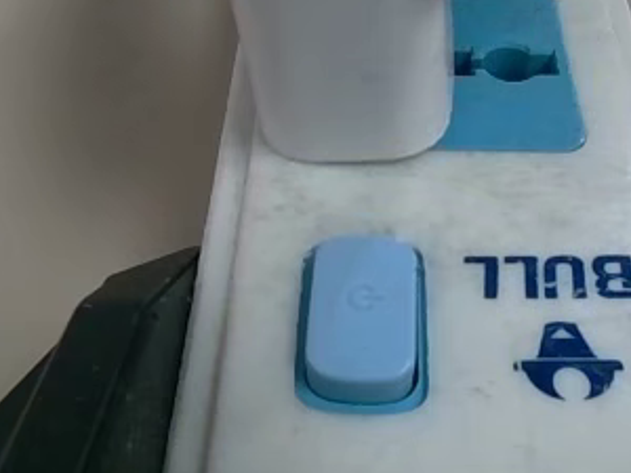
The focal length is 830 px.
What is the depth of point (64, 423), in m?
0.066
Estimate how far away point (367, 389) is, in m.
0.080
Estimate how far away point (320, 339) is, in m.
0.082
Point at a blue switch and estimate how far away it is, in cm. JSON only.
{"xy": [364, 320], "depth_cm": 8.4}
